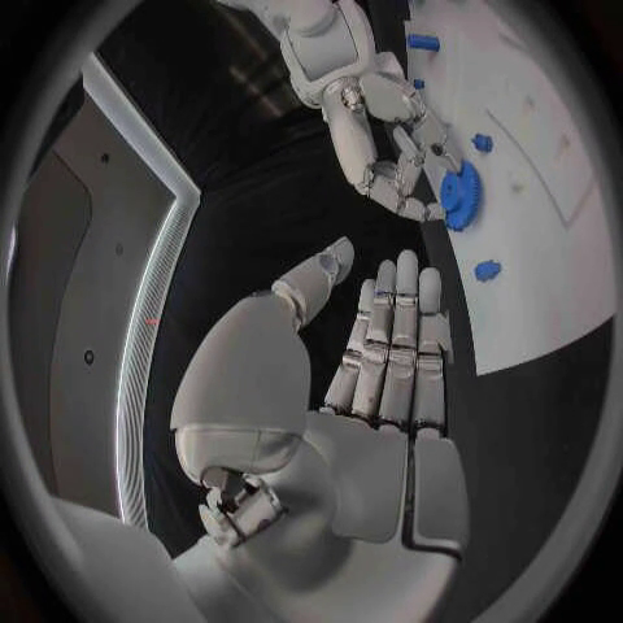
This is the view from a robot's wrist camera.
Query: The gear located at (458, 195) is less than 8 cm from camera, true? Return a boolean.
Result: false
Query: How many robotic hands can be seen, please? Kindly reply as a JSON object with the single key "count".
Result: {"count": 2}
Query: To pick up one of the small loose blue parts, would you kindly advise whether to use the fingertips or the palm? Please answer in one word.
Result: Fingertips
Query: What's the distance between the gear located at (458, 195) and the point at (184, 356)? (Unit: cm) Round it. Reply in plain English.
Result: The distance of the gear located at (458, 195) from the point at (184, 356) is about 145 cm.
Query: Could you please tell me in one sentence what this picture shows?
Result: A wide-angle view shows a pale robotic hand held open in the foreground while another robotic hand touches a blue toothed wheel on a white surface with a few smaller blue parts.
